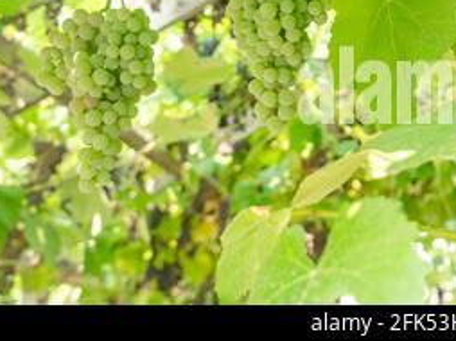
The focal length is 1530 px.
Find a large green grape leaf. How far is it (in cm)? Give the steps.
Location: (338, 266)
Edges: (219, 264), (417, 255)
Apparent size = sqrt((417 - 219)**2 + (264 - 255)**2) = 198 px
Actual size ~ 13.4 cm
Distance from the camera = focal length * actual size / apparent size = 1530 * 13.4 / 198 = 103.5 cm
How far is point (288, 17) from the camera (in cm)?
125.0
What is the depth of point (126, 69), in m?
1.273
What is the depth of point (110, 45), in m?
1.260
